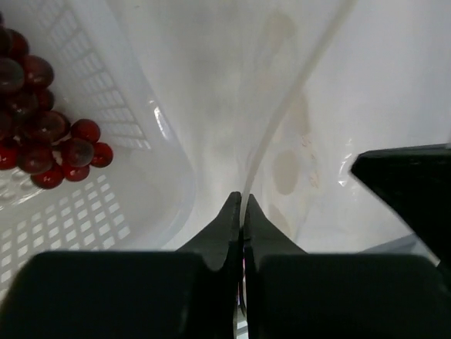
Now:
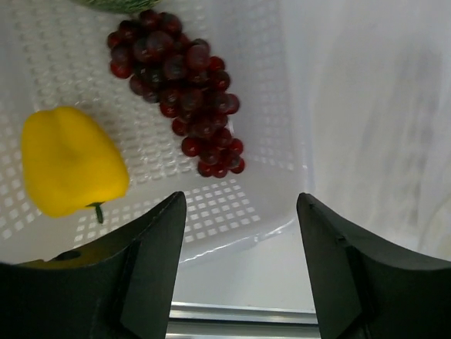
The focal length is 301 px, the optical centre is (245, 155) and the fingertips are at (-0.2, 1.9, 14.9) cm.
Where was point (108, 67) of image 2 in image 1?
out of view
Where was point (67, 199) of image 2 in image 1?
out of view
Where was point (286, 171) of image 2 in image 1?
[147, 151]
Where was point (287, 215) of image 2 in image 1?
[165, 218]
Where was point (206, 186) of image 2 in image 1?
[65, 197]
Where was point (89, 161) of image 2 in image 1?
out of view
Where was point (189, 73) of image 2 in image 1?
out of view
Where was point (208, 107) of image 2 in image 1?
out of view
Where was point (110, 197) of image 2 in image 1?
out of view
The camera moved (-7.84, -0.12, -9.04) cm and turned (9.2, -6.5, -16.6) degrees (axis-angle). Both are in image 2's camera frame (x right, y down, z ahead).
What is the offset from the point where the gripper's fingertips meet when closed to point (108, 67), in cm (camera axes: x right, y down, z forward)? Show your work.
Match in image 1: out of view, so can't triangulate
Estimated depth ≈ 28.8 cm
Right of the camera = (x − centre x) × depth ÷ focal length = (108 − 245) × 28.8 ÷ 301 = -13.1 cm
Down from the camera = (y − centre y) × depth ÷ focal length = (67 − 155) × 28.8 ÷ 301 = -8.4 cm
From the fingertips = (right, down, depth) − fingertips = (-13.1, -8.4, 28.8) − (-0.2, 1.9, 14.9) = (-12.9, -10.3, 13.9) cm
Between the fingers? no
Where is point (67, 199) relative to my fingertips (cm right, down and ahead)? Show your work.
Match in image 1: out of view, so can't triangulate
Estimated depth ≈ 24.4 cm
Right of the camera ≈ -14.6 cm
Down from the camera ≈ 3.6 cm
From the fingertips = (right, down, depth) − fingertips = (-14.6, 3.6, 24.4) − (-0.2, 1.9, 14.9) = (-14.4, 1.7, 9.5) cm
Between the fingers? no
